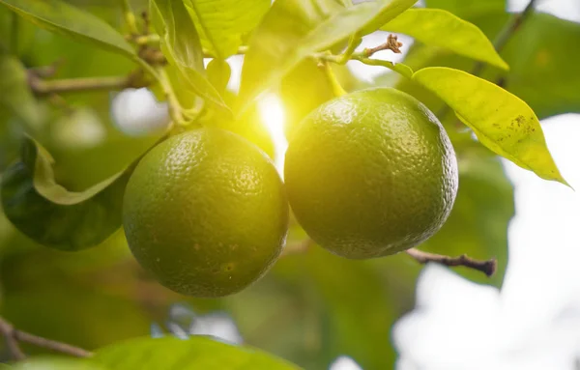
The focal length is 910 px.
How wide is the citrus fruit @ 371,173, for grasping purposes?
62 mm.

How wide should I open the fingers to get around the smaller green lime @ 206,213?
61 mm.

